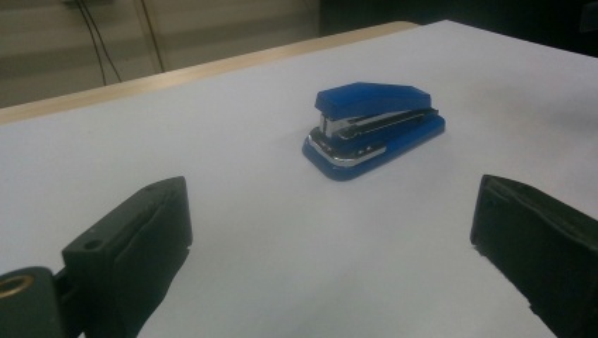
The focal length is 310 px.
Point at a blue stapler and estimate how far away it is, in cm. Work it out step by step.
Position in the image: (378, 119)
Edge pixels: (303, 151), (425, 93)
Size in pixels = √((425 - 303)² + (151 - 93)²) = 135 px
Actual size ≈ 11.7 cm
Depth = focal length · actual size / size in pixels = 310 · 11.7 / 135 = 26.9 cm
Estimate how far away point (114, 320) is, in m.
0.059
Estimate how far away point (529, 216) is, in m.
0.071
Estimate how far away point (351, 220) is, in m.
0.206
